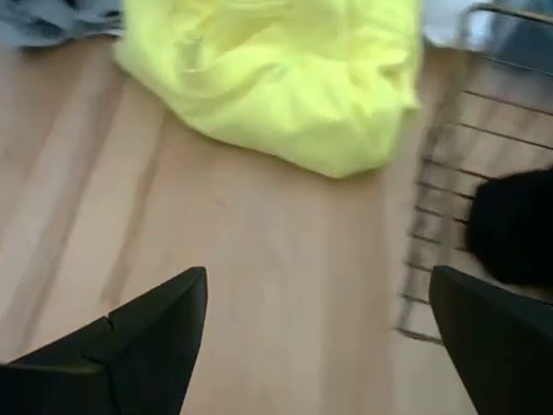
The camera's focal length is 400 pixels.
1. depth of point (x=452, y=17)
36.0 centimetres
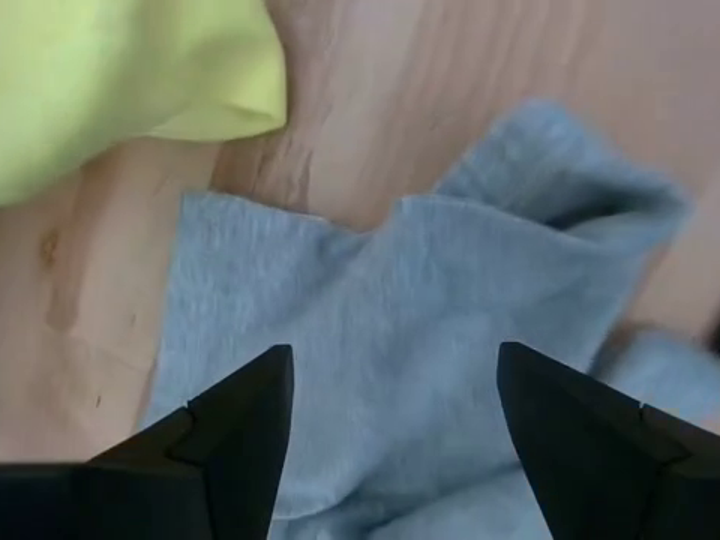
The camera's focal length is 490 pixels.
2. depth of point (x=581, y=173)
11.1 centimetres
